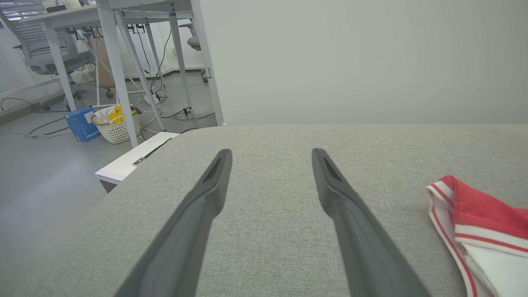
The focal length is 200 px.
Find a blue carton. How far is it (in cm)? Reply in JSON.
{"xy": [77, 119], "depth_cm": 131.6}
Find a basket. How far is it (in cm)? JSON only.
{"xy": [114, 132], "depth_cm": 127.9}
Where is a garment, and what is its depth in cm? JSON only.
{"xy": [481, 226], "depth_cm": 17.8}
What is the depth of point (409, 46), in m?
0.545
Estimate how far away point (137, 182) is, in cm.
35.7
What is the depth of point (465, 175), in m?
0.271
